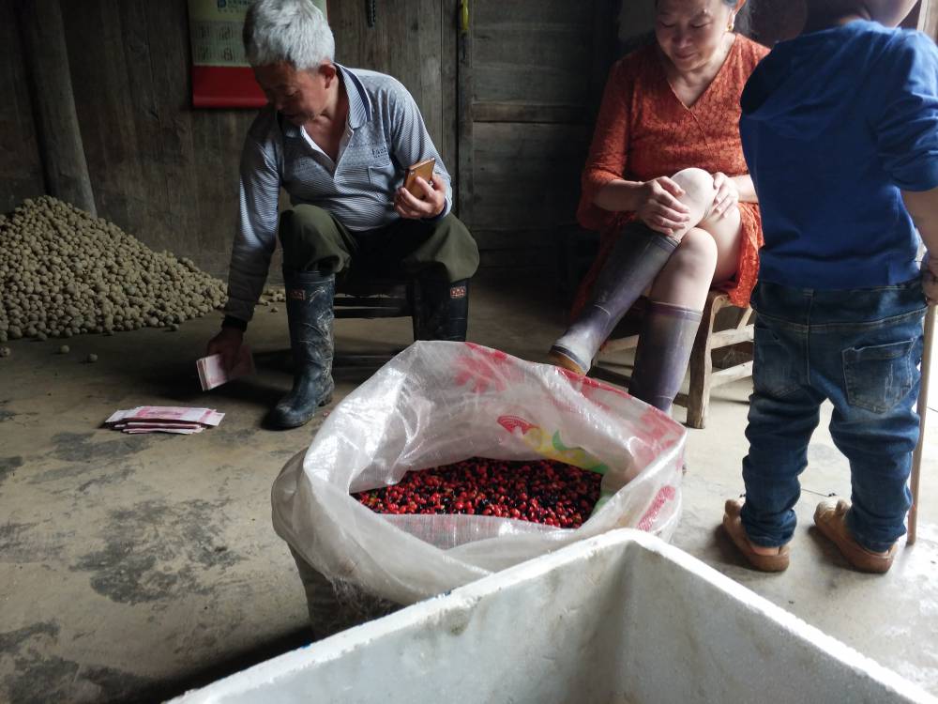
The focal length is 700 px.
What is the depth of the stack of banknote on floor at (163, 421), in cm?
199.0
